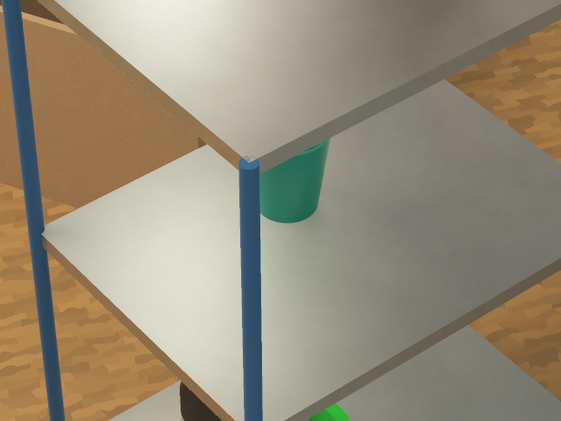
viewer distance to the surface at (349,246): 5.3 feet
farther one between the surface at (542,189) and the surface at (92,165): The surface at (92,165)
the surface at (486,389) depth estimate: 6.0 feet
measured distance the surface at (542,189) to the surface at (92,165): 1.7 feet
